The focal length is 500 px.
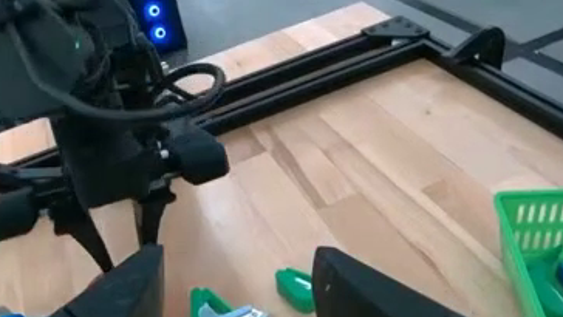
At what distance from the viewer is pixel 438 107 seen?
1.899ft

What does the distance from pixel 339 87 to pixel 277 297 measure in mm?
307

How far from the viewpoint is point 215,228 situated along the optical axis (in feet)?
1.542

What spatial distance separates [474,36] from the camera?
24.09 inches

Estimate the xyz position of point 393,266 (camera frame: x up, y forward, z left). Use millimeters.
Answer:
(-88, 422, -89)

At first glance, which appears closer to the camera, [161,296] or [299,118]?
[161,296]

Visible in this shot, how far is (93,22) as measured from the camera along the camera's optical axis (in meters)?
0.297

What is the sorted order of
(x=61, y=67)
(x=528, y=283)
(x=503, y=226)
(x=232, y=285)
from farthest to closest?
(x=232, y=285), (x=503, y=226), (x=528, y=283), (x=61, y=67)

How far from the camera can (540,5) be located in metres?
2.520

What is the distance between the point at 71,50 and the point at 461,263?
33.0 centimetres

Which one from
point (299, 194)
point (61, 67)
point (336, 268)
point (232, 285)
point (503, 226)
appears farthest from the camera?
point (299, 194)

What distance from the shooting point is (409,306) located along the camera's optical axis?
0.079 metres

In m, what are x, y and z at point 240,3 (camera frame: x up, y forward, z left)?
(0.904, 2.988, 0.251)

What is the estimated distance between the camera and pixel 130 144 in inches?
12.28

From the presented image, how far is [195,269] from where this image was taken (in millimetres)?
434

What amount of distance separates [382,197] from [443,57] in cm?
23.0

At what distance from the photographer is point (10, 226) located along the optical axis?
0.323 m

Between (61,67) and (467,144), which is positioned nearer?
(61,67)

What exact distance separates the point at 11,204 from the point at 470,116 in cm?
45.4

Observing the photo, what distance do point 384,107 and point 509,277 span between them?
24.4 centimetres

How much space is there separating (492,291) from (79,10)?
1.143 ft

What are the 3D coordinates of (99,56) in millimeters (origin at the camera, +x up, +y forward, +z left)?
(63, 297, 111)
